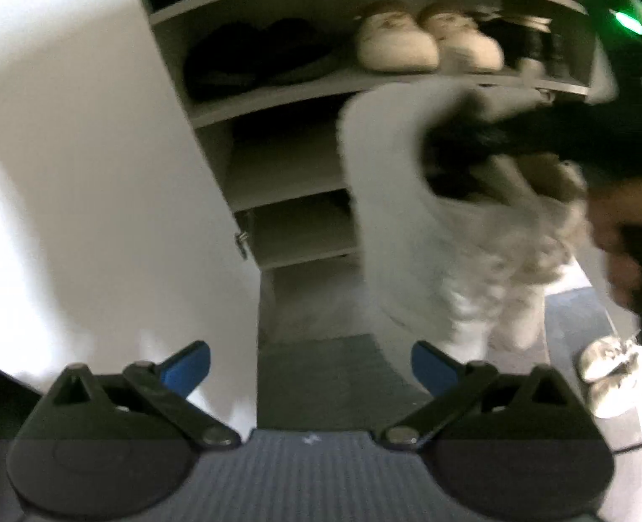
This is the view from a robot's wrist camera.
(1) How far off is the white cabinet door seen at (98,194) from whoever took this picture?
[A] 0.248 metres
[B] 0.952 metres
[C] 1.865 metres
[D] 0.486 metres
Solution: [A]
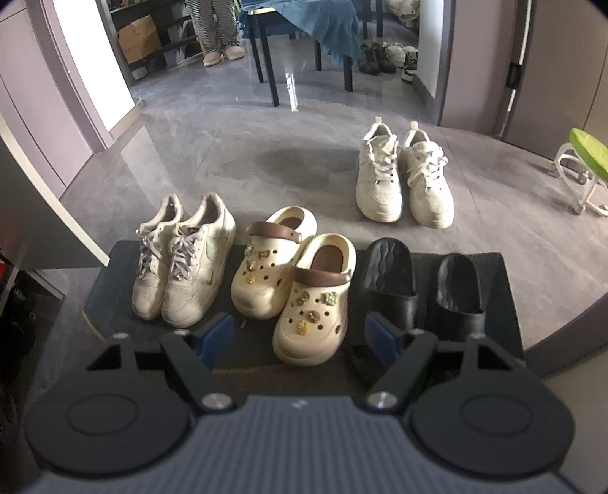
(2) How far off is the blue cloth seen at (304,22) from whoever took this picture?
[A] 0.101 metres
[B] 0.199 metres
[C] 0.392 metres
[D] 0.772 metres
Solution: [D]
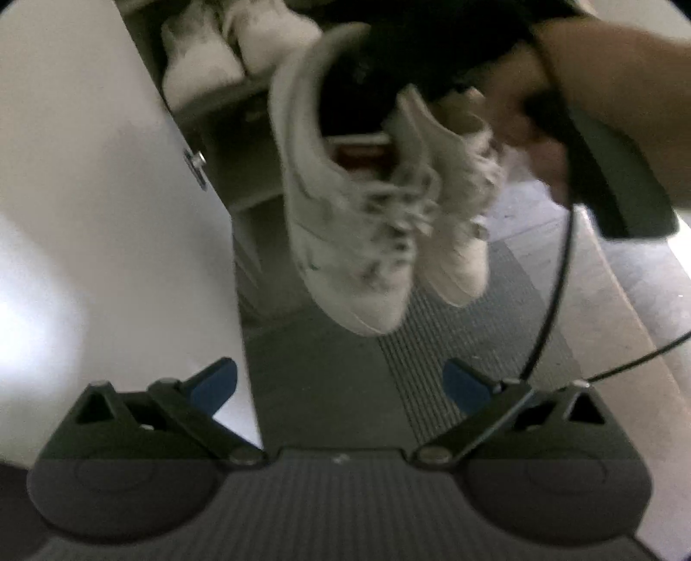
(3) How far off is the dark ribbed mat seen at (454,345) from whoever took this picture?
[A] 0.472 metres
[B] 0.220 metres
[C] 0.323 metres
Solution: [A]
